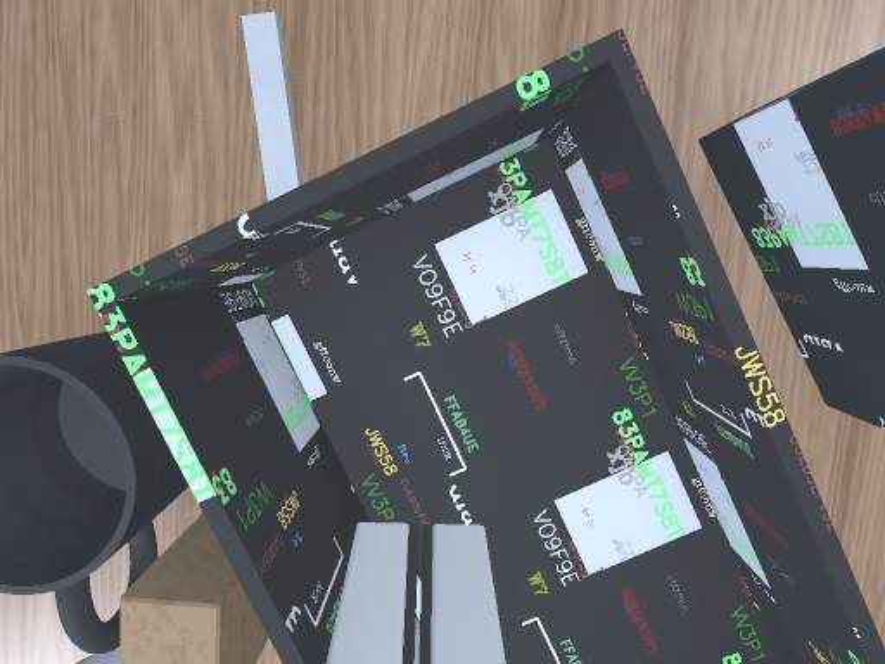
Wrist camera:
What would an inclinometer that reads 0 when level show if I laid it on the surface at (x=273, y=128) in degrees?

Approx. 0°.

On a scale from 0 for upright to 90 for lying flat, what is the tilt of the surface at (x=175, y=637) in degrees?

Approx. 90°.

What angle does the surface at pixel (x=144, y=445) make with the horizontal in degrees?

Approx. 90°.

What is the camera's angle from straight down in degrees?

Approx. 7°.

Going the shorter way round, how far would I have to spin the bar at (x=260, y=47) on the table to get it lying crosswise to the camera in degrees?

Approx. 83°.

